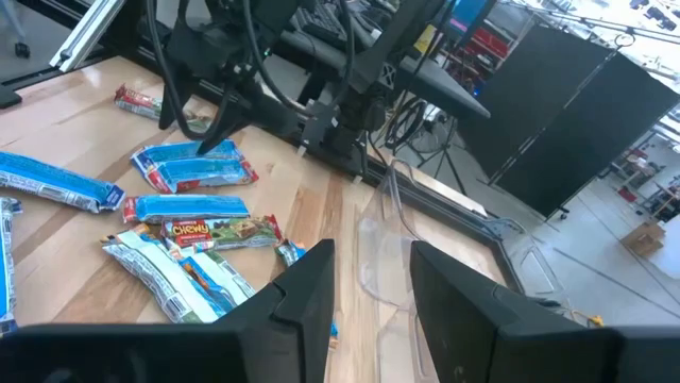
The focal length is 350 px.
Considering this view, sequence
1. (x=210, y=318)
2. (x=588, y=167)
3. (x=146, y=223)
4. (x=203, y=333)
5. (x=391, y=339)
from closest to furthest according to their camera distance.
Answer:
(x=203, y=333), (x=210, y=318), (x=146, y=223), (x=391, y=339), (x=588, y=167)

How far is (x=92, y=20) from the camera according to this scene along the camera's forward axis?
45.2cm

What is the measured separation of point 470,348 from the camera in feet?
0.22

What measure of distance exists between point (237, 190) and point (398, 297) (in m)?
0.24

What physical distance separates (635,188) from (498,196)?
231.0 cm

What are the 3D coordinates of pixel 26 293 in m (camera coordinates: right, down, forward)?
(-0.217, 0.068, 0.235)

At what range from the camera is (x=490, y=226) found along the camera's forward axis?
70.1 cm

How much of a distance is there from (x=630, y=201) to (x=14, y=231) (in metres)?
6.20

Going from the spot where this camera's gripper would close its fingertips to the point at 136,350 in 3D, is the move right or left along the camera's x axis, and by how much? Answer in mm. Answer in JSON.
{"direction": "left", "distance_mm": 32}

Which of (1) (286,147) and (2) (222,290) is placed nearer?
(2) (222,290)

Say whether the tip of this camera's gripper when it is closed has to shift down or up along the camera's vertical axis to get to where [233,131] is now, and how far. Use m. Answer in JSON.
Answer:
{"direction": "up", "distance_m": 0.089}

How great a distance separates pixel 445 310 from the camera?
7.9 cm

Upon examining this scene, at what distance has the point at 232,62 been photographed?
12.40 inches

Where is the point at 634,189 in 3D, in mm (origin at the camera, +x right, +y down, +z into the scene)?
(4017, -55, 4678)

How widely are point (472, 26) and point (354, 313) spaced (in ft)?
2.35

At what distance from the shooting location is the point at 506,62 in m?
4.46

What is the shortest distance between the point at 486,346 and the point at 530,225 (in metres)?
4.31

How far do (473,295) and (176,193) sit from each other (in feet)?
1.19

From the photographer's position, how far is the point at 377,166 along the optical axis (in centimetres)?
64.5

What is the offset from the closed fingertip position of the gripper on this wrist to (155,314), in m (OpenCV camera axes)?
(-0.156, 0.076, 0.159)

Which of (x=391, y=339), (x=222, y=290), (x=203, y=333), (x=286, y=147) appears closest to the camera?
(x=203, y=333)

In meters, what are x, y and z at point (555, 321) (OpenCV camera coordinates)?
(0.037, 0.022, 0.058)

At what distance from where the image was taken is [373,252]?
0.47 meters

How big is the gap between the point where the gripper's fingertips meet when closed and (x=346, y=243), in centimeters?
35.4

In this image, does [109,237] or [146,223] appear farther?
[146,223]

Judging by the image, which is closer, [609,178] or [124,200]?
[124,200]

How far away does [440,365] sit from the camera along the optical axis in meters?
0.08
